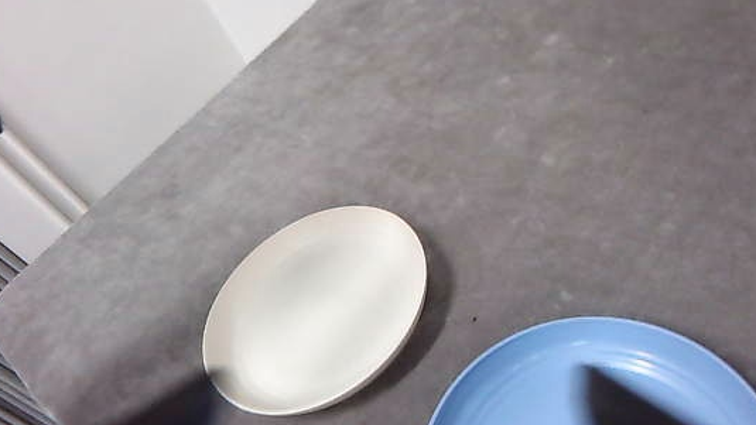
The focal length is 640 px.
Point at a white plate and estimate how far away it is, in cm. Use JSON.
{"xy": [314, 312], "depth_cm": 53.6}
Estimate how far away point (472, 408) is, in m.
0.411
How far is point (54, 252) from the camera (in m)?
0.756
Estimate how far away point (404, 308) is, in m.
0.486
